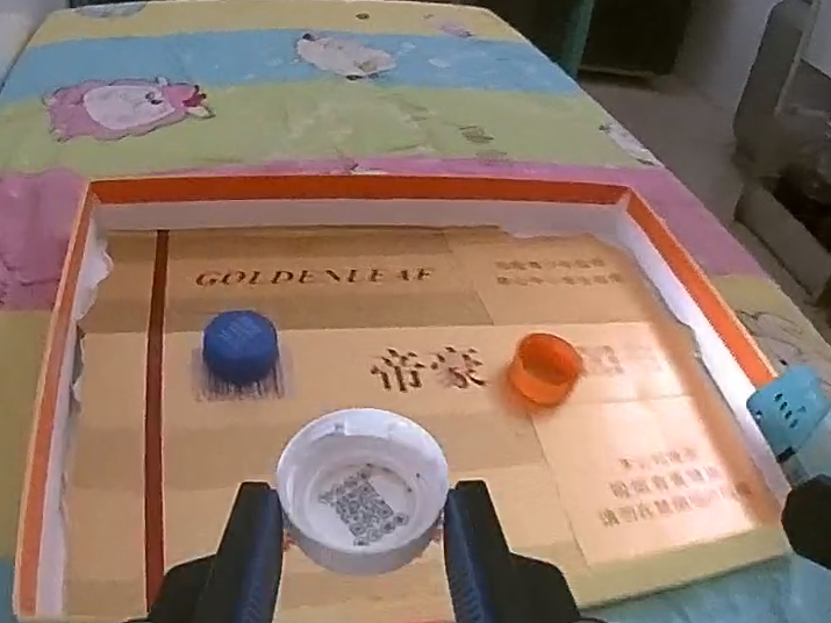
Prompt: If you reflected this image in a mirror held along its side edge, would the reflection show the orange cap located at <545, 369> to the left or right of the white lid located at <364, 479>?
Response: left

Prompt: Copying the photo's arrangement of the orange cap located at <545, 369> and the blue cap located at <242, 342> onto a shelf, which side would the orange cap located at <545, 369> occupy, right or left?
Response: right

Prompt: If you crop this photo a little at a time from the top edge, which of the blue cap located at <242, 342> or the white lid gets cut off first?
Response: the blue cap

